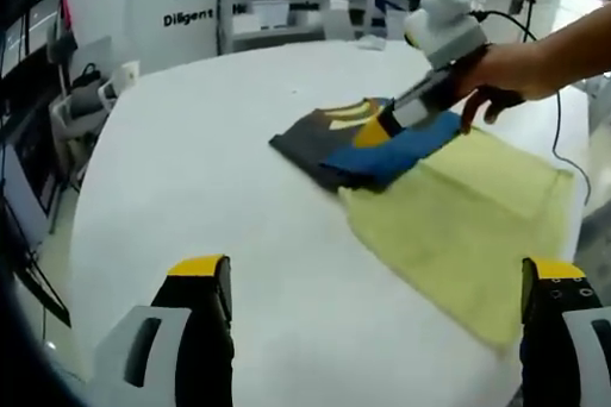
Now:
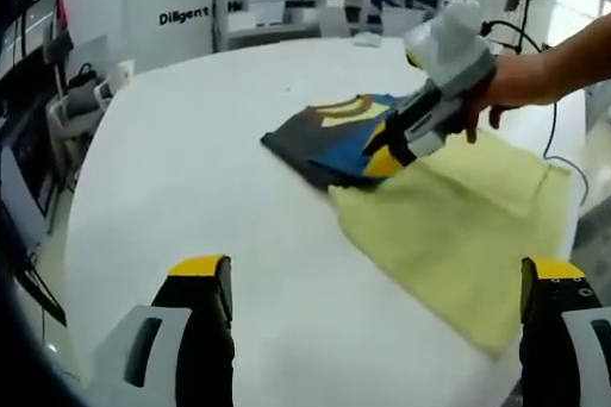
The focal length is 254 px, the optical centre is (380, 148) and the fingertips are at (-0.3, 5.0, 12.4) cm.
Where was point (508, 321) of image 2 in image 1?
[513, 320]
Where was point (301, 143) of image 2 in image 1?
[310, 145]
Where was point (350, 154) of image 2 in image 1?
[358, 155]
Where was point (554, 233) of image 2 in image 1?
[557, 235]
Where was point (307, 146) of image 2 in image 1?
[316, 149]
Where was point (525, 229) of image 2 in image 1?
[529, 230]
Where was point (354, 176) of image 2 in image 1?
[361, 176]
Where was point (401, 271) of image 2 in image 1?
[409, 271]
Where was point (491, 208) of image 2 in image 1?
[496, 210]
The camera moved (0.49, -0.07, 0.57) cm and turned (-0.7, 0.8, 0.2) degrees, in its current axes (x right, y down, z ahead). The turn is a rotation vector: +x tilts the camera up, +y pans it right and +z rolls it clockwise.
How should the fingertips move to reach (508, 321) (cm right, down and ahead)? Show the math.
Match in image 1: (513, 320)
Lens distortion: too large to triangulate
Depth by eye: about 15.8 cm
Right of the camera: about 11.0 cm
Down from the camera: about 14.8 cm
Offset = (right, down, depth) - fingertips = (11.0, 14.8, 15.8) - (-0.3, 5.0, 12.4) = (11.3, 9.8, 3.4) cm
If I closed now, would that point be between the fingertips? no
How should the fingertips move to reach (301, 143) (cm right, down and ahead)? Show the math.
Match in image 1: (310, 145)
Lens distortion: small
Without the rotation = (310, 145) rotated by (0.7, -0.8, -0.2) degrees = (306, 142)
Parallax in x = 306 - 301 = 5 px, too small to triangulate
Depth by eye: about 33.9 cm
Right of the camera: about -10.8 cm
Down from the camera: about -0.7 cm
Offset = (right, down, depth) - fingertips = (-10.8, -0.7, 33.9) - (-0.3, 5.0, 12.4) = (-10.5, -5.7, 21.5) cm
If I closed now, would that point be between the fingertips? no
